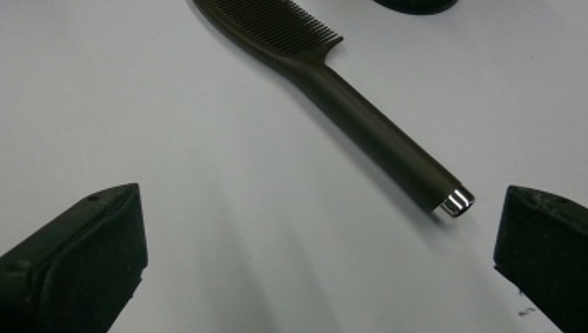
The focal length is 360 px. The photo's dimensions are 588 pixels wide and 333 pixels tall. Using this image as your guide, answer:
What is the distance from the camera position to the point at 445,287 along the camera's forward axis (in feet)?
0.527

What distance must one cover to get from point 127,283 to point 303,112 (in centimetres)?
13.5

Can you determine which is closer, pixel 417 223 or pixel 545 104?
pixel 417 223

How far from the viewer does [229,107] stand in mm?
188

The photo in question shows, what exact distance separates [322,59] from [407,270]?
0.117 m

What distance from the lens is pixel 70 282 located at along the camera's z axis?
59mm

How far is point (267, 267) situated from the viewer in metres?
0.154

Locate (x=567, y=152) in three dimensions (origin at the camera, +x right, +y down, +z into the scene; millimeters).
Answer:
(153, -8, 204)

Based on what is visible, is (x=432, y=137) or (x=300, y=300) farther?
(x=432, y=137)

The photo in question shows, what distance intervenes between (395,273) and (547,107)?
14.6 centimetres

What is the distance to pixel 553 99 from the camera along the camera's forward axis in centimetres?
22.0

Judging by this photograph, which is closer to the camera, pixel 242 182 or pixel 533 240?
pixel 533 240

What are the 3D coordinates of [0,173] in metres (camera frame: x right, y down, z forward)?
(-0.130, 0.003, 0.157)

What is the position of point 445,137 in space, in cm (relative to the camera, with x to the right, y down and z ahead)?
(8.2, -1.6, 19.8)

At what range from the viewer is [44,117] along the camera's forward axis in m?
0.172

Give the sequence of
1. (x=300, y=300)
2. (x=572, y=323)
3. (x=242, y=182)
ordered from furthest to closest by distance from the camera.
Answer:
(x=242, y=182) > (x=300, y=300) > (x=572, y=323)

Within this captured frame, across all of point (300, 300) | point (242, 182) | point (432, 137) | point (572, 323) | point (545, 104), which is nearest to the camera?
point (572, 323)

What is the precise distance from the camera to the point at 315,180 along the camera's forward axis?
176mm

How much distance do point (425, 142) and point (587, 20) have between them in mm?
174

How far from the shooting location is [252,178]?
0.172 m

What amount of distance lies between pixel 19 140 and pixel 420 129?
0.200 m

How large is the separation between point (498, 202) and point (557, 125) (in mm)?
70

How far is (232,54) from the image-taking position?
0.671 feet
